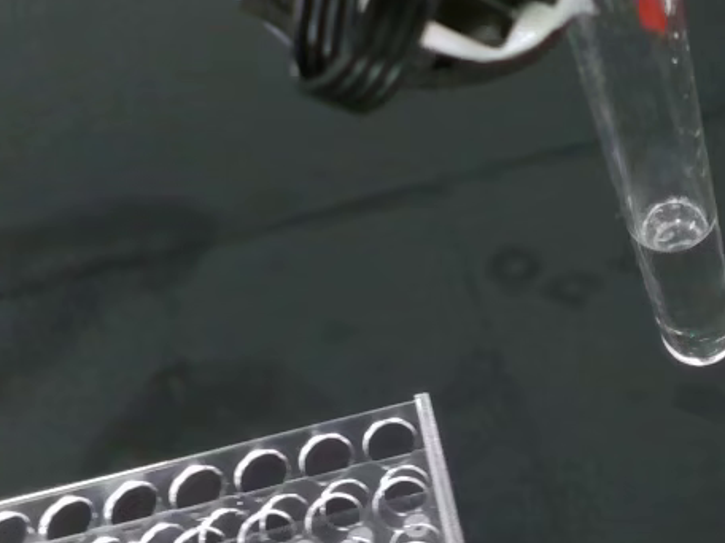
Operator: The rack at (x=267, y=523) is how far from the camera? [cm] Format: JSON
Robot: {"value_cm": 41.9}
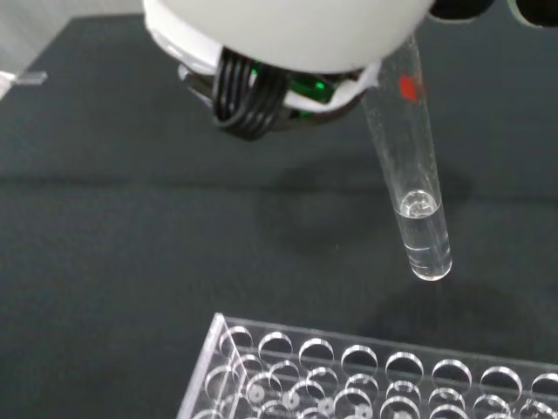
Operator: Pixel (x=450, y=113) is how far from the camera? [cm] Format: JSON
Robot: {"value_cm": 53.2}
